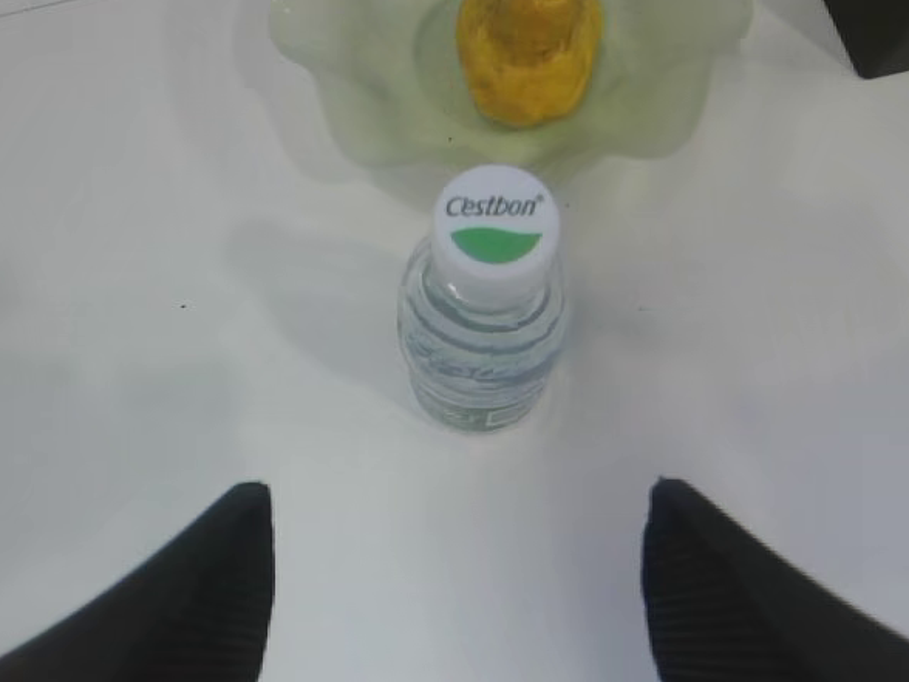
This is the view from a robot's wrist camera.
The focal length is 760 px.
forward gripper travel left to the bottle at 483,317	8.7 cm.
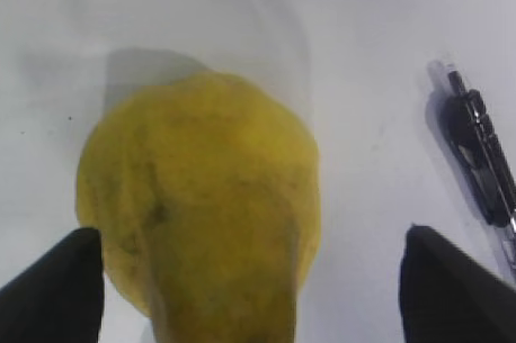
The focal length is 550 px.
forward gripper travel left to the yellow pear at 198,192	0.8 cm.
